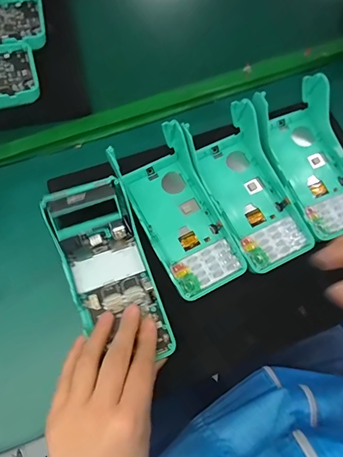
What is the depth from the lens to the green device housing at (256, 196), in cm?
36.7
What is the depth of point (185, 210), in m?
0.34
